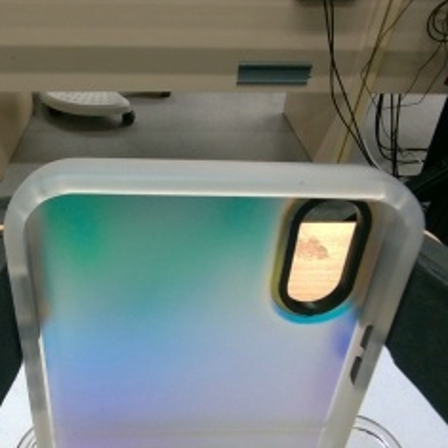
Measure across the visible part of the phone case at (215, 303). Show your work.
Actual span ≈ 7.2 cm
Edge pixels: (16, 303), (397, 303)
Span in the image = 397 − 16 = 381 px
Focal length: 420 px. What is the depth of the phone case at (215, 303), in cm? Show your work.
Depth = focal length × actual span ÷ span in the image = 420 × 7.2 ÷ 381 = 7.9 cm
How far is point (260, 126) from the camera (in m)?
1.810
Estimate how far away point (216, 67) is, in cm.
120.6
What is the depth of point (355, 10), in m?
1.103
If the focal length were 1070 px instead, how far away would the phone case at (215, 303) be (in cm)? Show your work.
Depth = focal length × actual span ÷ span in the image = 1070 × 7.2 ÷ 381 = 20.2 cm
